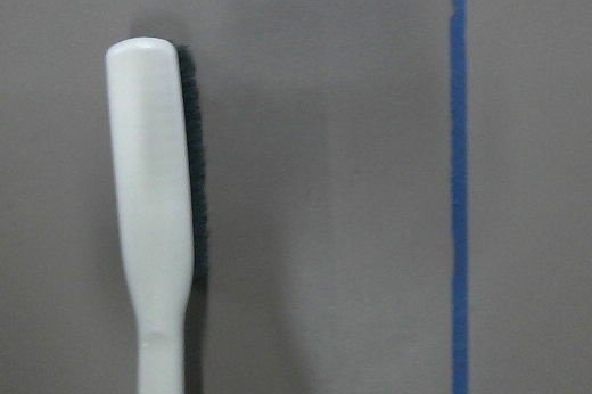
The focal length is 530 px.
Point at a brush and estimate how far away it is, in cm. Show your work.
Location: (150, 72)
Edges: (120, 236), (206, 230)
Size in pixels = √((206 - 120)² + (236 - 230)²) = 86 px
Physical size ≈ 5.3 cm
Distance = focal length × physical size / size in pixels = 530 × 5.3 / 86 = 32.7 cm
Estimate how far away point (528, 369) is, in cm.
33.6
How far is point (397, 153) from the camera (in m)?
0.334
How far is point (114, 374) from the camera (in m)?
0.350
